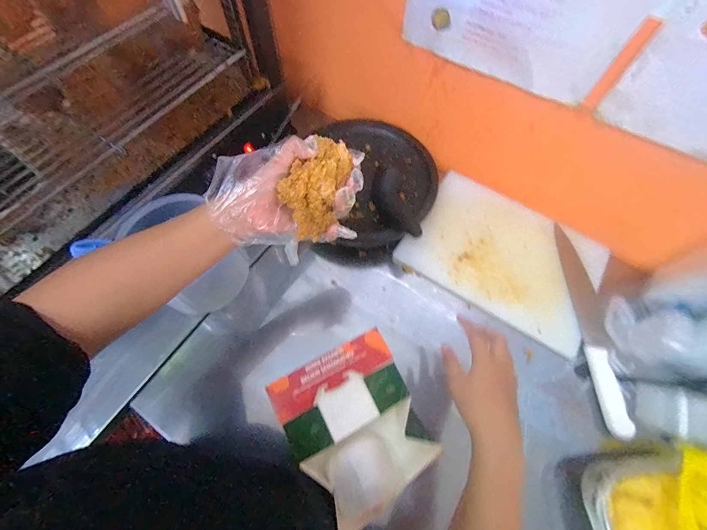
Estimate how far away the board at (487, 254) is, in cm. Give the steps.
Opposite edges: (398, 244), (579, 345)
True size: about 39.7 cm
Size in the image = sqrt((579 - 398)^2 + (345 - 244)^2) = 207 px
Focal length: about 310 px
Depth = focal length * true size / size in the image = 310 * 39.7 / 207 = 59.5 cm
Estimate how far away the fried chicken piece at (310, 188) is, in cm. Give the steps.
Opposite edges: (326, 137), (298, 240)
True size: about 12.3 cm
Size in the image = sqrt((326 - 298)^2 + (240 - 137)^2) = 107 px
Depth = focal length * true size / size in the image = 310 * 12.3 / 107 = 35.6 cm
